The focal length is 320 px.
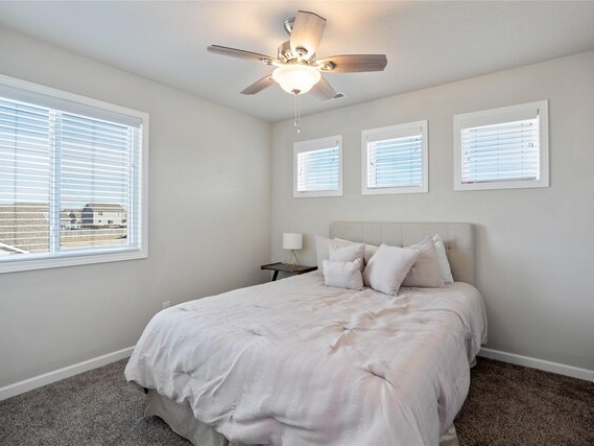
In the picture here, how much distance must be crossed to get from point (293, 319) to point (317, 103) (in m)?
2.81

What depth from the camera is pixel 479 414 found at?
2179 millimetres

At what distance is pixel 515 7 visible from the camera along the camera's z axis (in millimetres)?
2088

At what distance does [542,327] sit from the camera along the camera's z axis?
2.83 m

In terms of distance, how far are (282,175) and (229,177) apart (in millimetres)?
831

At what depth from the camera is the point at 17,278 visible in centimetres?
248

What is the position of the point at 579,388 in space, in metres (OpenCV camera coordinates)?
(2.23, 1.30, 2.50)

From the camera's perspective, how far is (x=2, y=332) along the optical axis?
7.93 feet

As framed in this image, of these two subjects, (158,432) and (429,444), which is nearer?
(429,444)

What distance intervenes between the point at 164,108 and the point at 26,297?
210 centimetres

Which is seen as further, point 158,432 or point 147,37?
point 147,37

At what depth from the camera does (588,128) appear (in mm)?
2618

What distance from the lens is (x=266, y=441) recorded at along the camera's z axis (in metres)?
1.42

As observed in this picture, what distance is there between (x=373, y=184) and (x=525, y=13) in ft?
6.58

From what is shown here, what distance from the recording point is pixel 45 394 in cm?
248

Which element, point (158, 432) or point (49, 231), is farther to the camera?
point (49, 231)

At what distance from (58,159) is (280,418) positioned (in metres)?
2.67

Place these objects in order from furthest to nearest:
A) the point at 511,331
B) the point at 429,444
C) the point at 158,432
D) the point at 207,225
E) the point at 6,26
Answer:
the point at 207,225, the point at 511,331, the point at 6,26, the point at 158,432, the point at 429,444

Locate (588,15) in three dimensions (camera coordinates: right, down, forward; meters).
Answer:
(1.97, -1.41, 2.15)

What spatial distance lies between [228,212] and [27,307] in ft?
7.03

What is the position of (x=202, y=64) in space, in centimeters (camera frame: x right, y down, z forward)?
(-85, -143, 292)

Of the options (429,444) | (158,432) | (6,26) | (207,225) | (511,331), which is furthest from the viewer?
(207,225)

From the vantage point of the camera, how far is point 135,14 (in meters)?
2.22
